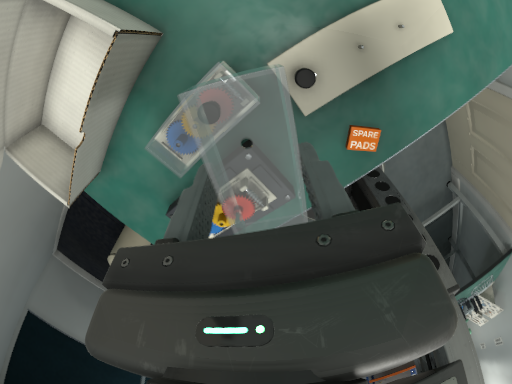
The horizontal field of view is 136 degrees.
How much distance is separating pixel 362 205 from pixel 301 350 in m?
0.897

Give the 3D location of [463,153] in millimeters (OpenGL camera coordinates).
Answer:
(1314, 244, -894)

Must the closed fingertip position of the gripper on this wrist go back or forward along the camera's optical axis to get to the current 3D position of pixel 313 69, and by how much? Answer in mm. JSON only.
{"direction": "forward", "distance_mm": 48}

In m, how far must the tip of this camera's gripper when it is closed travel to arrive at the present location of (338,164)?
0.172

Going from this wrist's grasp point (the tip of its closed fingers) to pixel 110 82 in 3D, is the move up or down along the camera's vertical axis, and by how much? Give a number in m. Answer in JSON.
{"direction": "up", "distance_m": 0.084}

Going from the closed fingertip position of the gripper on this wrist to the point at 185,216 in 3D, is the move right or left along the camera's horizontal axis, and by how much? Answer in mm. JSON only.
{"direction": "left", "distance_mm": 36}

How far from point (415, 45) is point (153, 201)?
17.14 inches

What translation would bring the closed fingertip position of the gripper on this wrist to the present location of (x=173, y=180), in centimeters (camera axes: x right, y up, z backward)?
(-12.0, -0.3, -14.5)

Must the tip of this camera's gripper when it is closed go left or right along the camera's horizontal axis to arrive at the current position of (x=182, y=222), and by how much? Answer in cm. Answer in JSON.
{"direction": "left", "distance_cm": 3.6}

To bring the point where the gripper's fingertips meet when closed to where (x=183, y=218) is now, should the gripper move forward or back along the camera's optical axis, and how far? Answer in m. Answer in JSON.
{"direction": "back", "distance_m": 0.049}

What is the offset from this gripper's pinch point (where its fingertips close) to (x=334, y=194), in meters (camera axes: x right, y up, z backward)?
(0.034, -0.021, 0.060)

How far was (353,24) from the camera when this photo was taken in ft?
0.538

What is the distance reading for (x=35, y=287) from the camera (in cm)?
136.5

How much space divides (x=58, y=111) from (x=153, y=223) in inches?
10.09

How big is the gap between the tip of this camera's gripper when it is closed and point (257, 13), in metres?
0.167

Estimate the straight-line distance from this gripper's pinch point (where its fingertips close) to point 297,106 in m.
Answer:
0.124

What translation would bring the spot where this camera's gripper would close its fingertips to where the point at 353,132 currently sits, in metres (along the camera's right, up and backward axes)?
(0.121, 0.055, -0.091)

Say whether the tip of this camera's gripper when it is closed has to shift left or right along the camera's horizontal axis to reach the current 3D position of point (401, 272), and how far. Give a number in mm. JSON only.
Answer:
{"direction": "right", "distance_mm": 36}

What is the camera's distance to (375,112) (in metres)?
0.232

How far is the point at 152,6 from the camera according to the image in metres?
0.155
